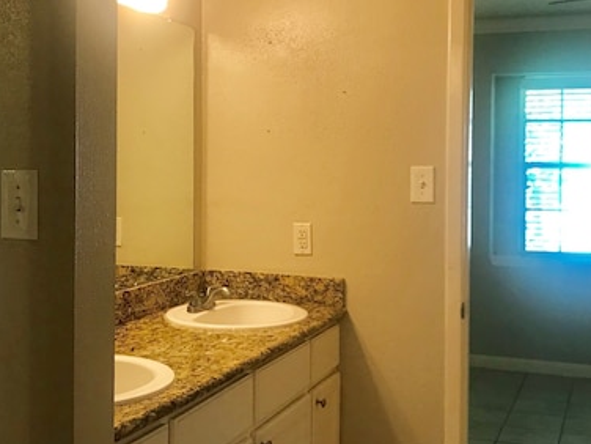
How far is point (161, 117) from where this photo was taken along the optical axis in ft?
8.70

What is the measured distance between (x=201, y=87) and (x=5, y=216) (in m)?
1.68

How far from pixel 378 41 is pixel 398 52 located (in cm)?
8

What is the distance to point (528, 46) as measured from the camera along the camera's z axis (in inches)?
202

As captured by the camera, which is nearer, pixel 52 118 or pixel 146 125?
pixel 52 118

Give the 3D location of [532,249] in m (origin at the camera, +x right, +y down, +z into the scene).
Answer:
(1.55, 0.18, 5.21)

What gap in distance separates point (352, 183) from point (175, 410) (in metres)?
1.22

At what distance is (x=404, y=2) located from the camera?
101 inches

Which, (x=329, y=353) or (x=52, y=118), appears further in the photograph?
(x=329, y=353)

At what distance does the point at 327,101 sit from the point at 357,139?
0.17 m

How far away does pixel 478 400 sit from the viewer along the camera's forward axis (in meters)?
4.72

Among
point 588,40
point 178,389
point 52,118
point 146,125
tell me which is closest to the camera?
point 52,118

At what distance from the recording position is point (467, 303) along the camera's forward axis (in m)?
2.65

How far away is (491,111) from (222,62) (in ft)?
9.51

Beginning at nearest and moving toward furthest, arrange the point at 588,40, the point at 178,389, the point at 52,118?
the point at 52,118, the point at 178,389, the point at 588,40

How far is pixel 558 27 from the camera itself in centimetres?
504

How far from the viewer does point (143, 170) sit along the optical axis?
8.38ft

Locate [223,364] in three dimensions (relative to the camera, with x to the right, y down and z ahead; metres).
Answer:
(-0.18, 0.35, 1.95)

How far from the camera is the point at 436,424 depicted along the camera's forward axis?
2.64 meters

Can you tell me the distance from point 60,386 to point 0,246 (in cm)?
24

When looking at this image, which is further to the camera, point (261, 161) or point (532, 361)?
point (532, 361)

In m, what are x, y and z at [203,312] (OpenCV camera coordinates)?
(-0.30, 0.29, 2.57)

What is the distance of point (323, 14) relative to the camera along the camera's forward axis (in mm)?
2672
